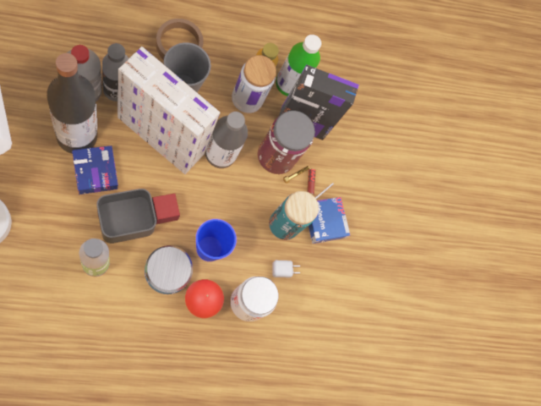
Q: How distant is the surface at (412,304) from the cup at pixel (188,63), in m?
A: Somewhere around 0.63 metres.
Q: I'd like the distance from the camera to the cup at pixel (188,63). In m, please.
A: It's about 1.31 metres away.
Q: Which is farther away in this picture, the surface at (521,187) or the jar at pixel (254,84)?
A: That's the surface at (521,187).
Q: Give me the range from the camera to the battery at pixel (311,181). In m, please.
A: I'd estimate 1.34 metres.
